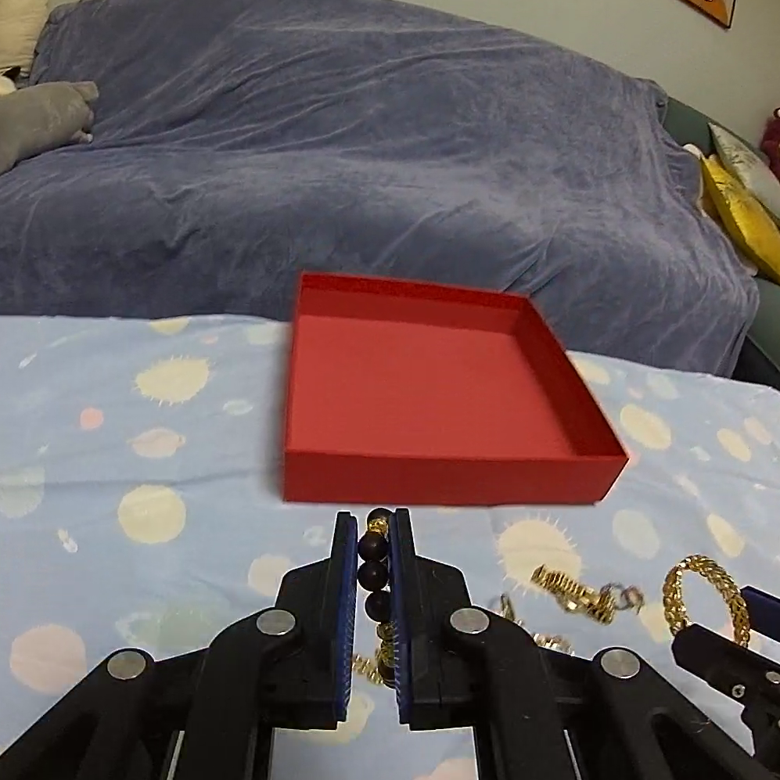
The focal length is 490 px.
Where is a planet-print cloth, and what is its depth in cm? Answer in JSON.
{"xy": [81, 502], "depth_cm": 26.7}
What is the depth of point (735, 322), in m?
1.002
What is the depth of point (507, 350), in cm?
48.9
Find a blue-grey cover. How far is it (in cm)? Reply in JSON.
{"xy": [277, 131], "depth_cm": 100.3}
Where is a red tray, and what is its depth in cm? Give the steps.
Position in the image: (424, 393)
Opposite edges: (287, 387), (592, 395)
Apparent size = √((592 - 287)² + (395 - 387)²) = 305 px
True size ≈ 25.3 cm
Depth = focal length × true size / apparent size = 490 × 25.3 / 305 = 40.6 cm
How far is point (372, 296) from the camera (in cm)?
47.5
